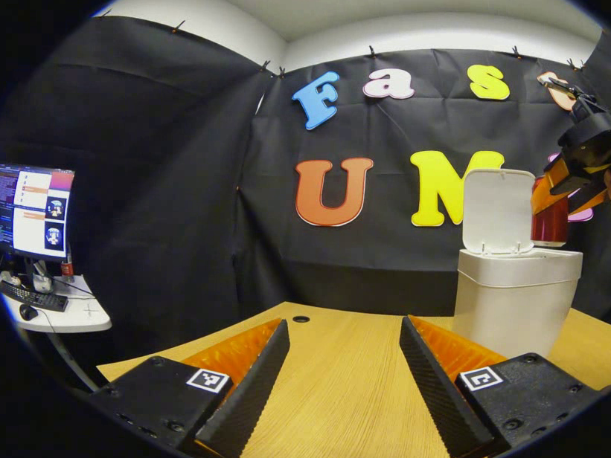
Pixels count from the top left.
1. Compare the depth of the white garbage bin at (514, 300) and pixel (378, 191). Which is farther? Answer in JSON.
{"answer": "pixel (378, 191)"}
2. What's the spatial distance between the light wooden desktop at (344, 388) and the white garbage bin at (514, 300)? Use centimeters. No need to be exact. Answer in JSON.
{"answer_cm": 33}
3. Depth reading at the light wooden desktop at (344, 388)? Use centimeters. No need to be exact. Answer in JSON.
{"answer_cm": 34}
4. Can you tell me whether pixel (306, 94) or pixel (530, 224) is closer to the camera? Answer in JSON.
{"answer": "pixel (530, 224)"}
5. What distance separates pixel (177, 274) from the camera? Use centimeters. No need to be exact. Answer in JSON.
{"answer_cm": 76}
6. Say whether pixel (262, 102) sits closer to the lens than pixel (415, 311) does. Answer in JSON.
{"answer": false}
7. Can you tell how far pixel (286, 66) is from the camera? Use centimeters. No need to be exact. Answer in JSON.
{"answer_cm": 111}
